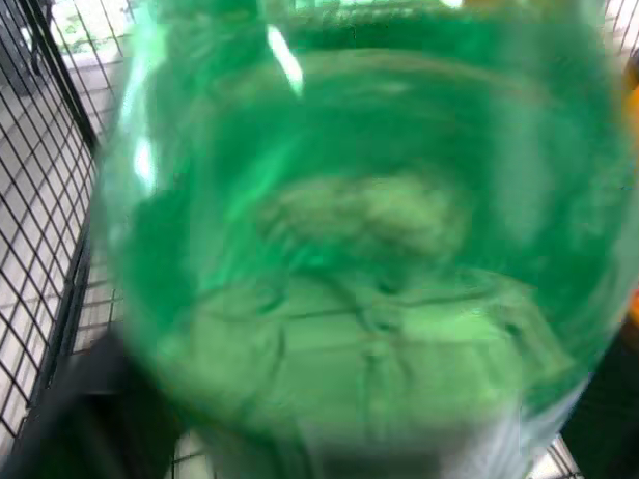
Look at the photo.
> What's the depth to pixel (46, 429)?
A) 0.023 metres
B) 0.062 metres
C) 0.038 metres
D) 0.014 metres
B
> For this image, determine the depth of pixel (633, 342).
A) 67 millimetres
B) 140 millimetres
A
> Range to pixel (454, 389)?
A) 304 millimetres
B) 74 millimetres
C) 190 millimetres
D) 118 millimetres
B
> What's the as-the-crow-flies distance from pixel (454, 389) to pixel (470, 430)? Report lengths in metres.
0.008 metres
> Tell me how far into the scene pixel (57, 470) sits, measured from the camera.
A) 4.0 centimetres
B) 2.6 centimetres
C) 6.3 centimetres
C
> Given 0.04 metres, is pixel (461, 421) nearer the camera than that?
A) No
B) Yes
A
